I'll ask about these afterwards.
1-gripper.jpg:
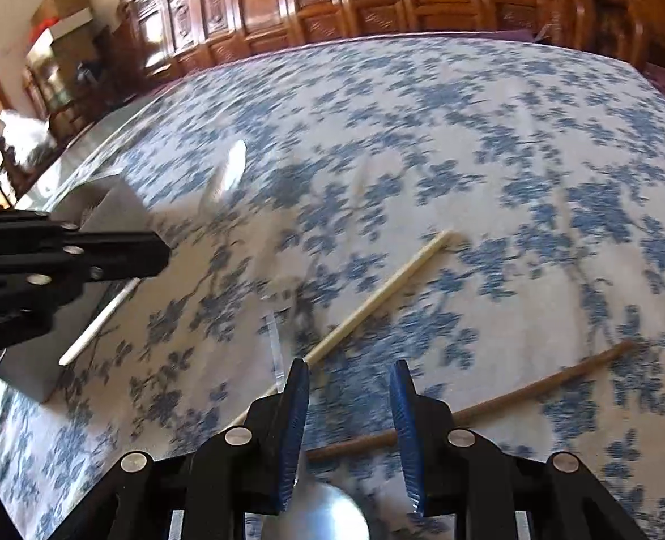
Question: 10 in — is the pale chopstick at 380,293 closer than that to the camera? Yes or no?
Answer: yes

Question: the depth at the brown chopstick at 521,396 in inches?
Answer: 4.9 in

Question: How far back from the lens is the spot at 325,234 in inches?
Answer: 8.7 in

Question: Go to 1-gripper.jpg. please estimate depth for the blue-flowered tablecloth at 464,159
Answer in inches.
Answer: 9.5 in

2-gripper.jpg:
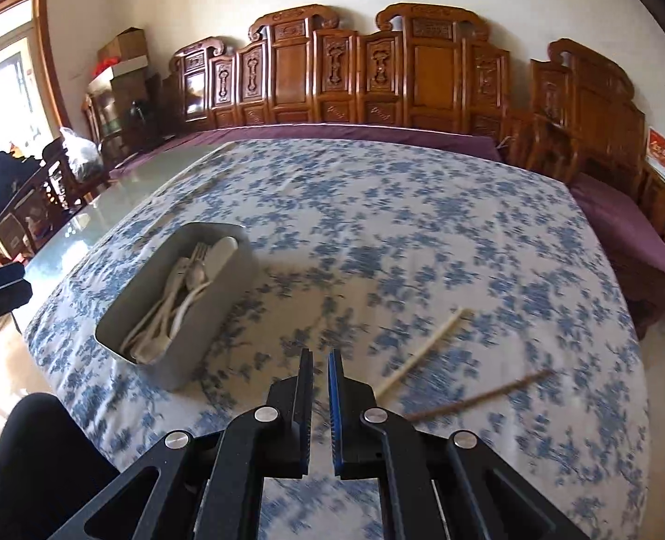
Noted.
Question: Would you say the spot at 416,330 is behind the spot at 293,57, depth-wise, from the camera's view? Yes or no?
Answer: no

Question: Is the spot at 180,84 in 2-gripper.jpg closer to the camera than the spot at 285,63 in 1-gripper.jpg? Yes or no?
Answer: no

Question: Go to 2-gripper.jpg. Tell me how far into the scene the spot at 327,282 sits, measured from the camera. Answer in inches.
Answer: 13.2 in

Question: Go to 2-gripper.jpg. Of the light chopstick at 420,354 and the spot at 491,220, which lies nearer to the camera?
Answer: the light chopstick at 420,354

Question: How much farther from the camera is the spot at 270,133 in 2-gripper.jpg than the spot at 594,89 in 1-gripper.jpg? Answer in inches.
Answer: 37.4 in

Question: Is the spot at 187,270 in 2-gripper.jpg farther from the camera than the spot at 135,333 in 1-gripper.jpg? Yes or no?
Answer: yes

